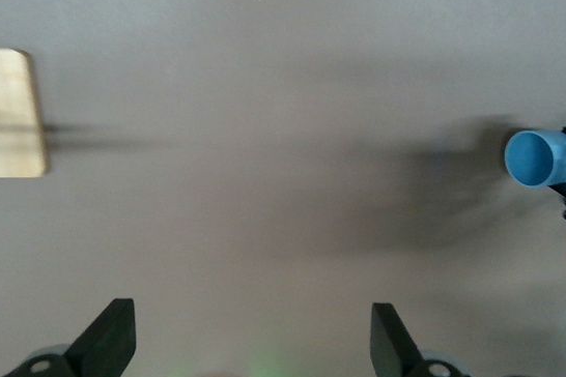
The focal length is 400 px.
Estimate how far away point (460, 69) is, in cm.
54.1
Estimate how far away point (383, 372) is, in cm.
13.4
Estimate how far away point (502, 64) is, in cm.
54.5
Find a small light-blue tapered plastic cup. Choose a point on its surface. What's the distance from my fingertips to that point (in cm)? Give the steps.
Where the fingertips would meet: at (253, 325), depth ≈ 16.4 cm
Small light-blue tapered plastic cup: at (539, 157), depth ≈ 52.9 cm
Ahead = object depth − fingertip depth = 52.9 − 16.4 = 36.5 cm
Right of the fingertips ≈ 35.6 cm
Down from the fingertips ≈ -8.3 cm
Total distance = √(ahead² + right² + down²) = √(36.5² + 35.6² + (-8.3)²) = 51.7 cm
